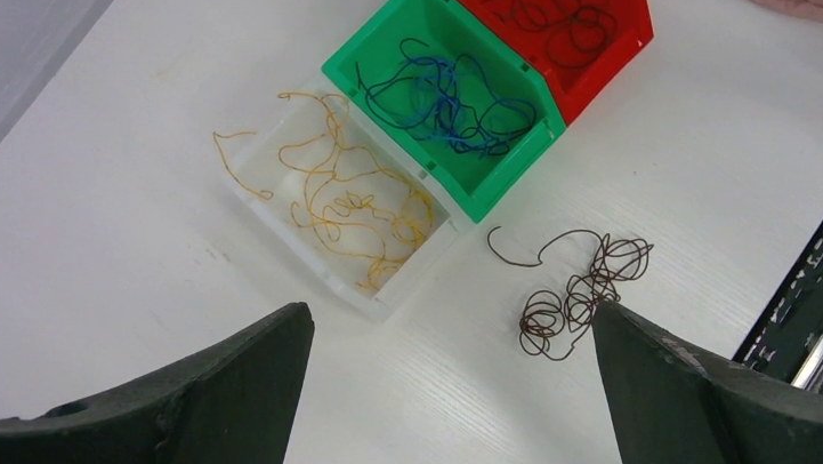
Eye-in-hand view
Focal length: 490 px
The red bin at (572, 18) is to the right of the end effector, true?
yes

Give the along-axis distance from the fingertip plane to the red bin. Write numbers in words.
three hundred ninety-seven millimetres

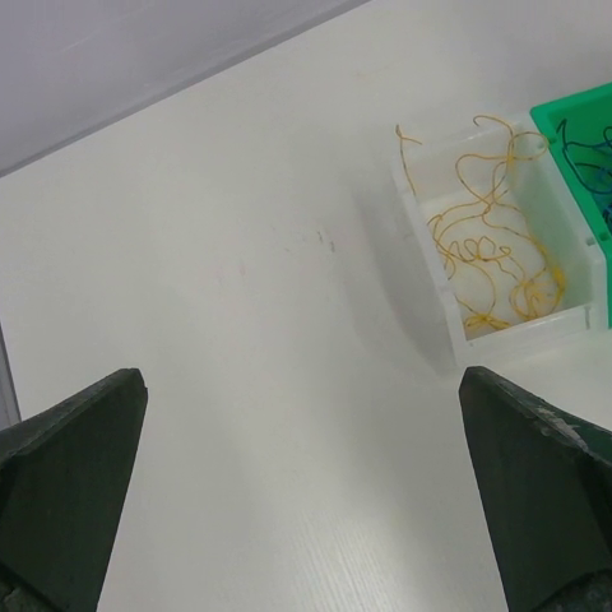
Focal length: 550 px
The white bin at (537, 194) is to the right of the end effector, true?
yes

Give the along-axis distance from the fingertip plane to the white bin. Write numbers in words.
two hundred seventy-four millimetres

